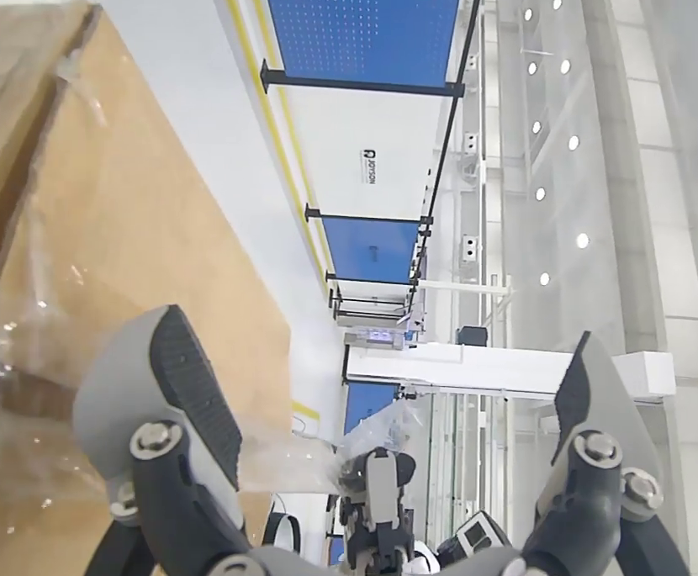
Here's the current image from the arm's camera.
What's the distance from my viewpoint to the box located at <118, 238>? Answer in cm. No need to be exact. Format: JSON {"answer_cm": 15}
What's the distance from my viewpoint to the surface at <514, 66>? Answer in cm. No need to be exact. Format: JSON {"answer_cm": 730}
What's the distance from my viewpoint to the surface at <445, 409>? Answer in cm. No need to be exact. Format: JSON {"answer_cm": 738}
What's the distance from my viewpoint to the surface at <444, 212>? Answer in cm. No need to be exact. Format: JSON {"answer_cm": 684}
What's the distance from my viewpoint to the surface at <67, 201>? Answer in cm. No need to be exact. Format: JSON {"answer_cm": 13}
What's the distance from my viewpoint to the surface at <484, 426>? Answer in cm. No need to be exact. Format: JSON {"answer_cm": 687}
Tell me which of the surface at <452, 435> and the surface at <2, 71> sits nearer to the lens. Format: JSON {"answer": "surface at <2, 71>"}
how far apart the surface at <2, 71> and the box located at <118, 238>
Answer in cm. No need to be exact. Format: JSON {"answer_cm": 6}
